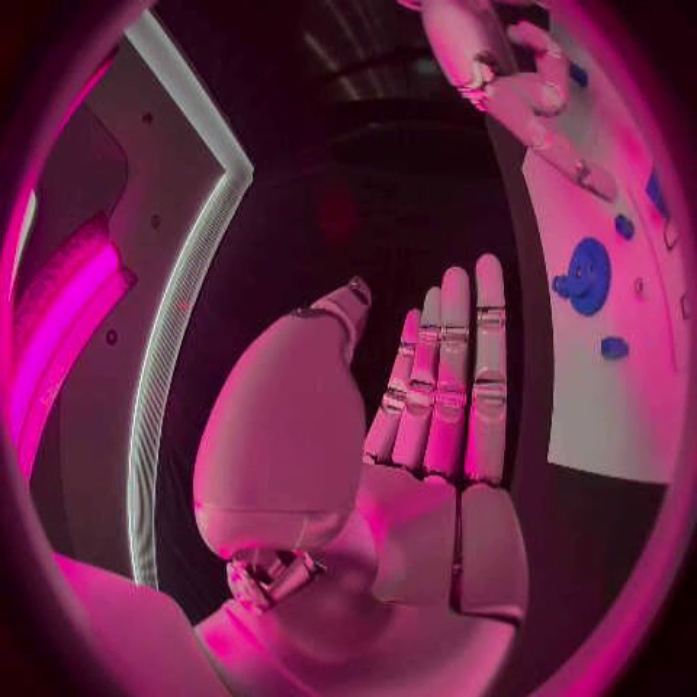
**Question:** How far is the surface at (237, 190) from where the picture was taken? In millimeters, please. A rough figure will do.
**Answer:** 1063 millimeters.

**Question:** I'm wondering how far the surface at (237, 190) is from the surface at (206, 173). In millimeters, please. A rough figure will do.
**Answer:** 246 millimeters.

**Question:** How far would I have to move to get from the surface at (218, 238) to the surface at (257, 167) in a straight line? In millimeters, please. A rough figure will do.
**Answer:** 598 millimeters.

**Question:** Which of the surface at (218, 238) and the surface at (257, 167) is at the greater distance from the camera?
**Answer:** The surface at (257, 167).

